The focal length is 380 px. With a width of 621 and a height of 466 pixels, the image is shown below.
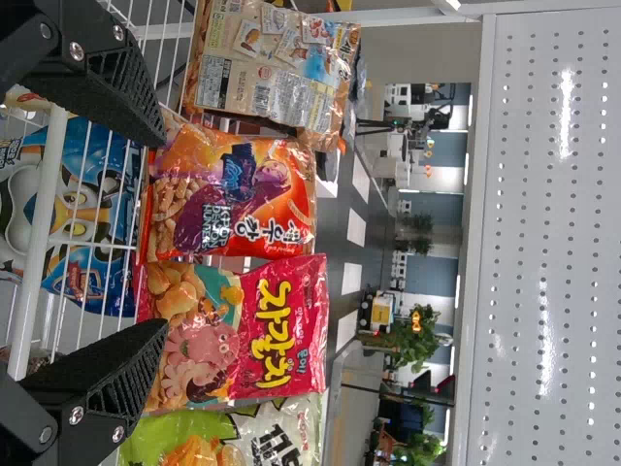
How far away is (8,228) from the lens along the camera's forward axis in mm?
469

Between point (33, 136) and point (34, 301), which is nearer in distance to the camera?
point (34, 301)

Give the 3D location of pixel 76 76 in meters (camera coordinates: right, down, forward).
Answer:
(-0.069, -0.045, 0.109)

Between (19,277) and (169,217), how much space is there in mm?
246

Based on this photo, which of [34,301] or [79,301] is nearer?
[34,301]

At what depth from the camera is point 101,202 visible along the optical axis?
1.572 feet

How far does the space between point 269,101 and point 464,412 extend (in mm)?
430

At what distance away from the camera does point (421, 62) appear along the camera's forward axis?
2184 mm

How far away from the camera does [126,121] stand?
0.142 metres

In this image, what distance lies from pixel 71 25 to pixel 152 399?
40.8cm

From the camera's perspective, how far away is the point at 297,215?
0.483 metres

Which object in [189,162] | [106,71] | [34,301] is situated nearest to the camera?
[106,71]

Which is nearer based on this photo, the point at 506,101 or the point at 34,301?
the point at 34,301

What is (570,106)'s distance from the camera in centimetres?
43.9

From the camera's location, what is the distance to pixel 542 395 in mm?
415

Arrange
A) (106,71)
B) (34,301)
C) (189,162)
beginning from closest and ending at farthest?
1. (106,71)
2. (34,301)
3. (189,162)

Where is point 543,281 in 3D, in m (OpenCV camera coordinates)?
(0.260, 0.057, 0.431)

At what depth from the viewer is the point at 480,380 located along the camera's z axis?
1.406 ft

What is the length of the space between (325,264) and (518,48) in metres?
0.357

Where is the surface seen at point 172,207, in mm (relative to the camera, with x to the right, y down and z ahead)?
(-154, -25, 414)

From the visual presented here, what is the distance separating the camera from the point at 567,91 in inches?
17.36

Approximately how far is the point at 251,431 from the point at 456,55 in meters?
2.211

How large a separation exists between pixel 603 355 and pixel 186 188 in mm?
484
